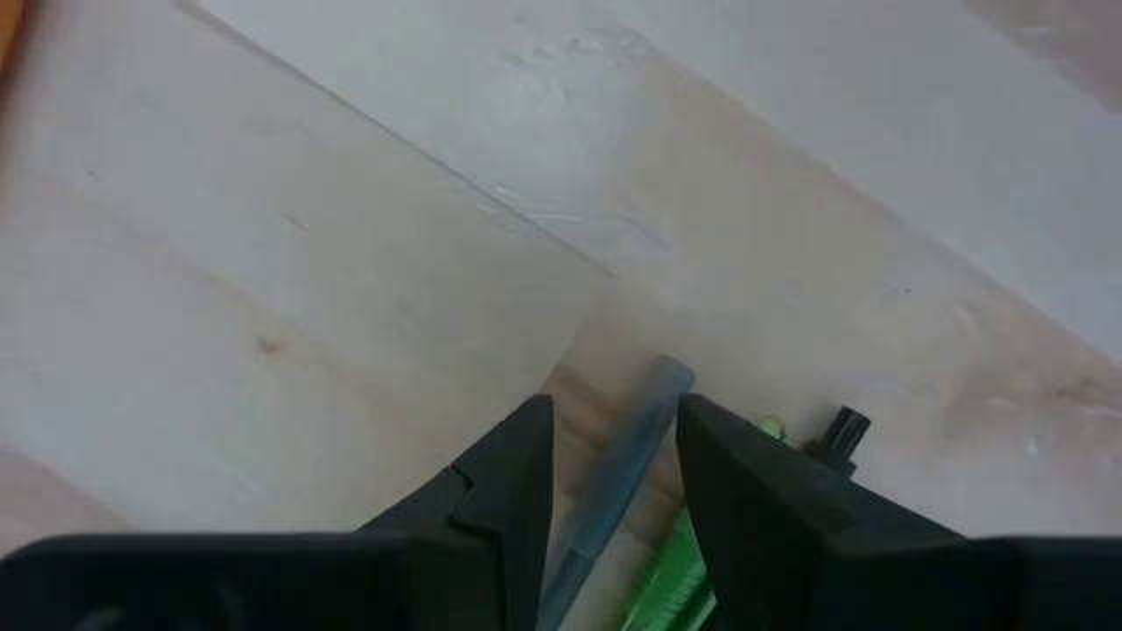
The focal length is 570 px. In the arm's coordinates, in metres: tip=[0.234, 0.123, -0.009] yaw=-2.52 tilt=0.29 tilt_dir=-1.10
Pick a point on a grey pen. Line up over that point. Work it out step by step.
Grey pen: pixel (617, 470)
Where the gripper would land: (613, 408)
Offset right in the picture ~ 0.001 m
Offset up in the picture ~ -0.013 m
Picture right, in the arm's axes = (cos(yaw), sin(yaw)) = (cos(-2.52), sin(-2.52)) = (-0.813, -0.582)
Picture up, in the arm's axes = (-sin(yaw), cos(yaw)) = (0.582, -0.813)
Move = offset right * picture right + offset up * picture up = 0.001 * (-0.813, -0.582) + (-0.013) * (0.582, -0.813) = (-0.008, 0.010) m
Goal = tip + move = (0.234, 0.123) + (-0.008, 0.010) = (0.226, 0.133) m
Length of the move = sqrt((-0.008)**2 + 0.010**2) = 0.013 m
Lined up before the move (within 0.02 m)? 0.013 < 0.02, so yes
